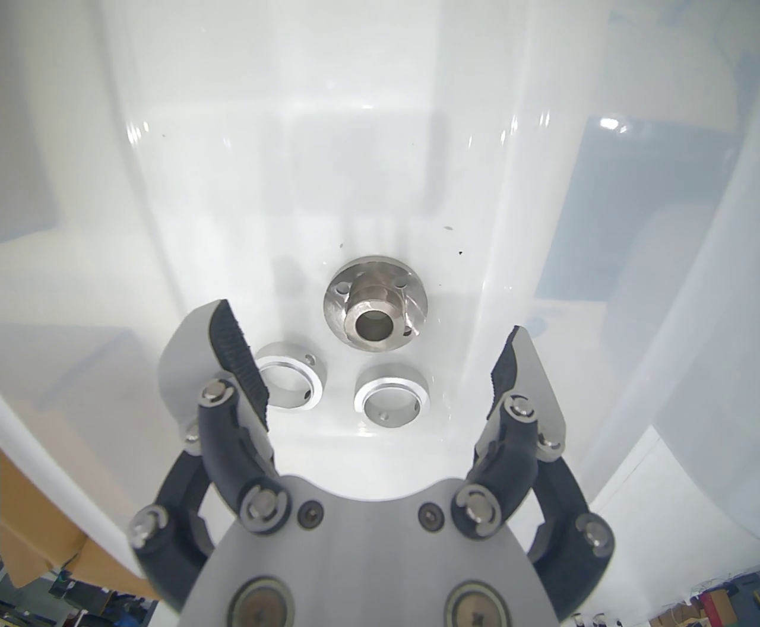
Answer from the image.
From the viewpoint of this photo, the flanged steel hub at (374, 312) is 0.139 m away.
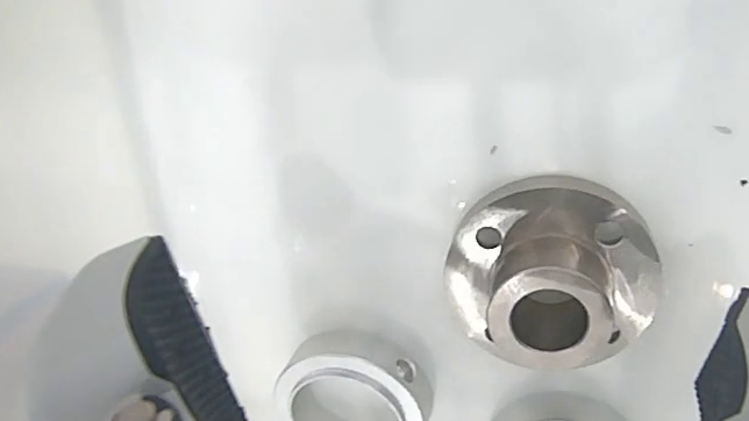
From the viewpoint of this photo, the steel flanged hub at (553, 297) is 0.133 m away.
